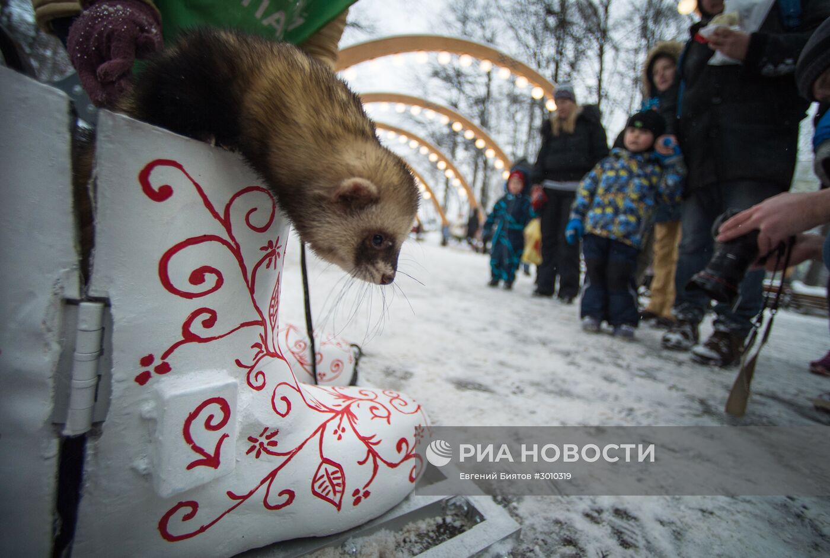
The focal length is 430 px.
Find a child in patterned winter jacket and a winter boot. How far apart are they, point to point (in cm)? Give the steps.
Child in patterned winter jacket: pixel (622, 220), depth ~ 192.2 cm
Winter boot: pixel (720, 349), depth ~ 157.3 cm
Offset across the image ~ 55.4 cm
Depth offset = 192.2 - 157.3 = 34.9 cm
Distance = sqrt(offset across the image**2 + depth offset**2) = sqrt(55.4**2 + 34.9**2) = 65.5 cm
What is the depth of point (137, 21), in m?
0.593
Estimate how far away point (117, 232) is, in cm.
45.7
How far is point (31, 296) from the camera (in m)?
0.421
